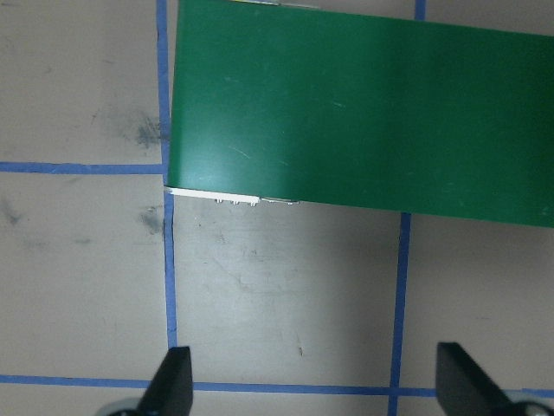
What's the depth of pixel (483, 279) in this frame? Answer: 41.7cm.
Distance of pixel (448, 22) from the lens? Answer: 37.7cm.
How far is pixel (16, 380) from where the picture was taken? Answer: 44.9cm.
How far does pixel (16, 380) sit from pixel (52, 308)? Answer: 10.0cm.
